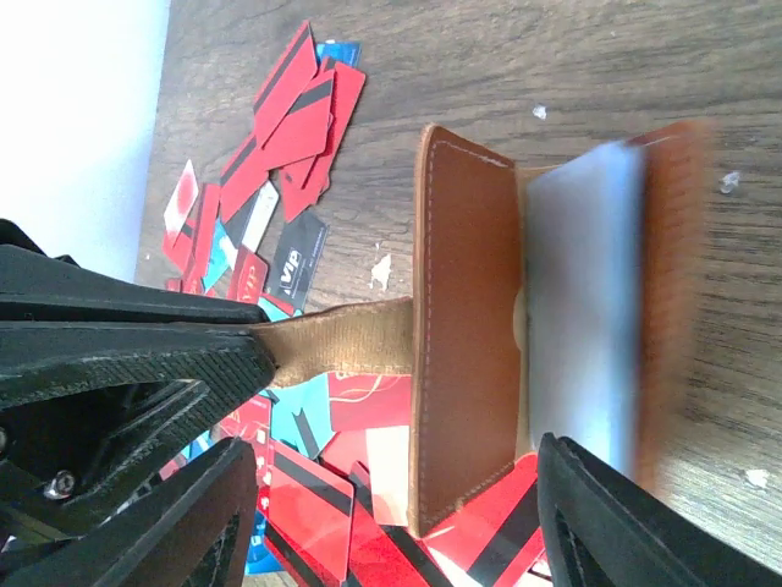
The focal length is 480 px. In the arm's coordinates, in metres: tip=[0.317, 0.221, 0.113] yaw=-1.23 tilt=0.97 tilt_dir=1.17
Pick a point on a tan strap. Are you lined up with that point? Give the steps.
Tan strap: at (357, 336)
Where the gripper would land if lowered straight down: (612, 426)
Error right in the image: about -0.020 m
Error up in the image: about 0.027 m
Image right, in the arm's axes = (cos(yaw), sin(yaw)) = (cos(-1.23), sin(-1.23)) = (0.334, -0.942)
Image up, in the arm's axes = (-sin(yaw), cos(yaw)) = (0.942, 0.334)
Move = error right * image right + error up * image up = -0.020 * (0.334, -0.942) + 0.027 * (0.942, 0.334) = (0.019, 0.028) m
Goal = tip + move = (0.317, 0.221) + (0.019, 0.028) = (0.336, 0.249) m
Distance to move = sqrt(0.019^2 + 0.028^2) = 0.034 m
Lined up (within 0.02 m)? 0.034 >= 0.02, so no
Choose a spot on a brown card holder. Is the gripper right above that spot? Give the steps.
Brown card holder: at (457, 335)
Where the gripper would land if lowered straight down: (612, 426)
Error right in the image: about -0.007 m
Error up in the image: about 0.028 m
Image right, in the arm's axes = (cos(yaw), sin(yaw)) = (cos(-1.23), sin(-1.23)) = (0.334, -0.942)
Image up, in the arm's axes = (-sin(yaw), cos(yaw)) = (0.942, 0.334)
Move = error right * image right + error up * image up = -0.007 * (0.334, -0.942) + 0.028 * (0.942, 0.334) = (0.024, 0.016) m
Goal = tip + move = (0.317, 0.221) + (0.024, 0.016) = (0.341, 0.237) m
Distance to move = sqrt(0.024^2 + 0.016^2) = 0.029 m
Lined up (within 0.02 m)? 0.029 >= 0.02, so no
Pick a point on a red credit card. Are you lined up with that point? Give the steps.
Red credit card: at (295, 70)
Where the gripper would land if lowered straight down: (612, 426)
Error right in the image: about -0.206 m
Error up in the image: about 0.230 m
Image right, in the arm's axes = (cos(yaw), sin(yaw)) = (cos(-1.23), sin(-1.23)) = (0.334, -0.942)
Image up, in the arm's axes = (-sin(yaw), cos(yaw)) = (0.942, 0.334)
Move = error right * image right + error up * image up = -0.206 * (0.334, -0.942) + 0.230 * (0.942, 0.334) = (0.148, 0.271) m
Goal = tip + move = (0.317, 0.221) + (0.148, 0.271) = (0.465, 0.492) m
Distance to move = sqrt(0.148^2 + 0.271^2) = 0.309 m
Lined up (within 0.02 m)? 0.309 >= 0.02, so no
